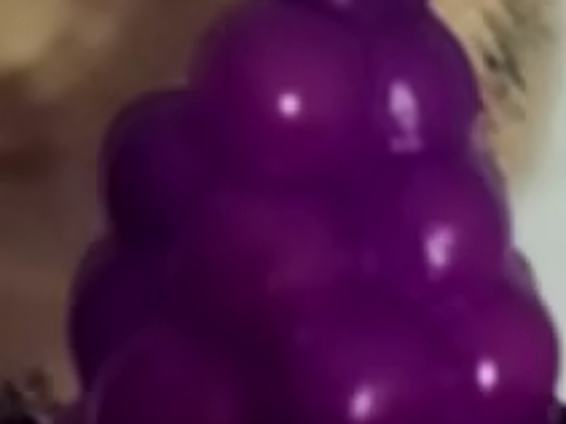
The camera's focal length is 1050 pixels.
> What depth would a depth sensor at the camera report for the spot at pixel 65,173? Report lengths in cm.
32.2 centimetres
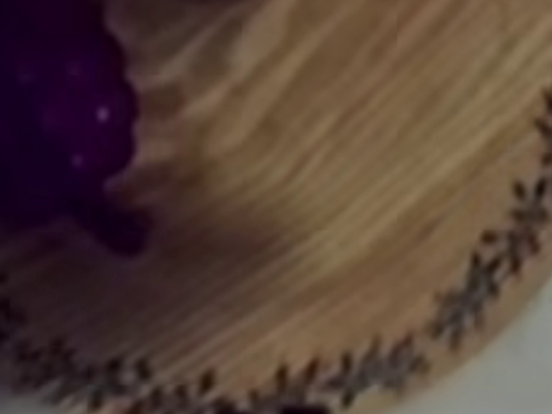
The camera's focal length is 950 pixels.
> What depth would a depth sensor at the camera report for the spot at pixel 85,284? Report lengths in cm.
30.3 centimetres
